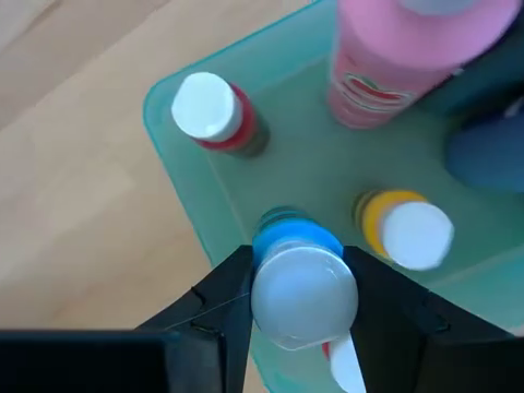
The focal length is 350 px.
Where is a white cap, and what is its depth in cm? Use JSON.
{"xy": [206, 107], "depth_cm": 14.4}
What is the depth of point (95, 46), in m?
0.254
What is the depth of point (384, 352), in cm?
7.3
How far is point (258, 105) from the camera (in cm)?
24.3
